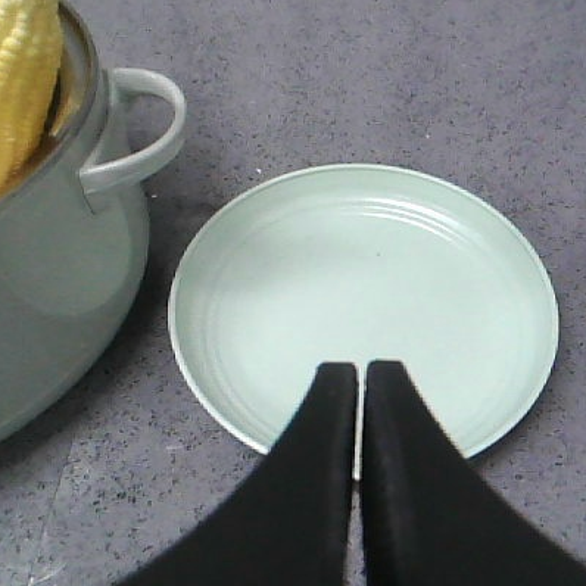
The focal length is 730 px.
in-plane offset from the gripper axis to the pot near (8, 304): left 5.2 in, then down 2.1 in
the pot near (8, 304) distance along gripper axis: 5.8 in
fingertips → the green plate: 11.5 in
